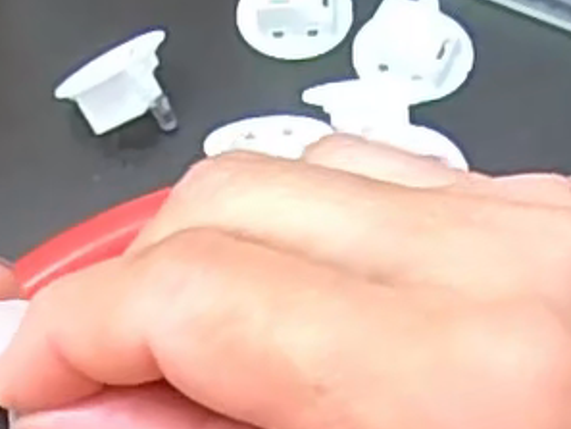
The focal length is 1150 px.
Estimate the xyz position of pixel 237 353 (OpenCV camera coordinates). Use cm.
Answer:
(-0.6, 1.7, 13.8)

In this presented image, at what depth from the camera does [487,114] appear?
0.325m

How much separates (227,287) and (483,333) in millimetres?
32

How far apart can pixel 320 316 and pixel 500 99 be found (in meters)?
0.204

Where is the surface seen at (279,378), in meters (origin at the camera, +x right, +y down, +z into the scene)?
(-0.001, 0.019, 0.136)

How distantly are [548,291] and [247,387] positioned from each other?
0.038m

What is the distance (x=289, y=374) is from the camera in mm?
135

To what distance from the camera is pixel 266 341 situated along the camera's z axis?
13.6 centimetres

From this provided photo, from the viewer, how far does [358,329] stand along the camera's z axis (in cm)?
13.2

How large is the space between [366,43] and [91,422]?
189 millimetres

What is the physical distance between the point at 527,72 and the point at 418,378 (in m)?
0.217

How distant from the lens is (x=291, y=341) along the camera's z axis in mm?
135

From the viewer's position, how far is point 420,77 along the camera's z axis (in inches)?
12.76

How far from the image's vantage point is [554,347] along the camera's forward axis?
0.127 meters

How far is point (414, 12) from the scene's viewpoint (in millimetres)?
322

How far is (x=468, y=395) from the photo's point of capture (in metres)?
0.126

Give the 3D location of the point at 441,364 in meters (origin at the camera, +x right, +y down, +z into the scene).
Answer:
(0.017, 0.017, 0.128)
